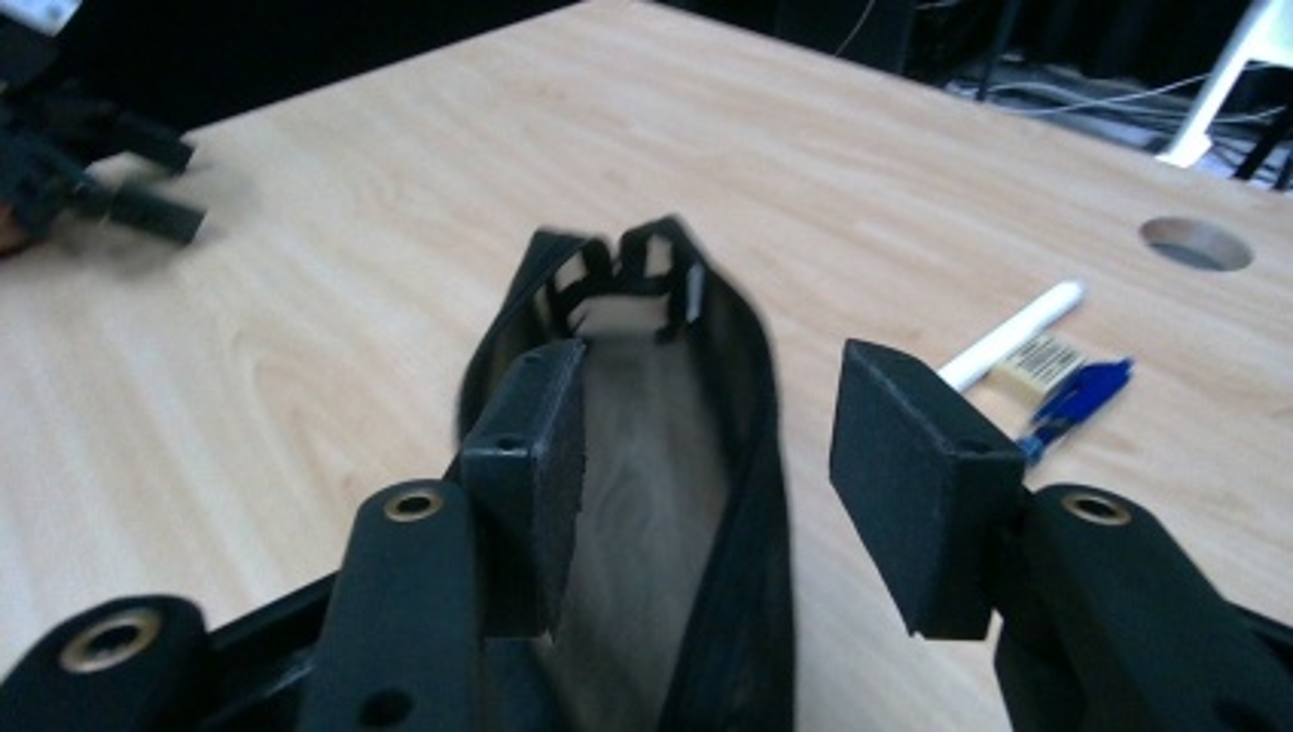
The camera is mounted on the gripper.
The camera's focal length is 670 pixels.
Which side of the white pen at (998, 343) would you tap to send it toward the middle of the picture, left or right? right
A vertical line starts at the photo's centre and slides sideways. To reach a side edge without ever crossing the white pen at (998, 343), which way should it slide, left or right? left
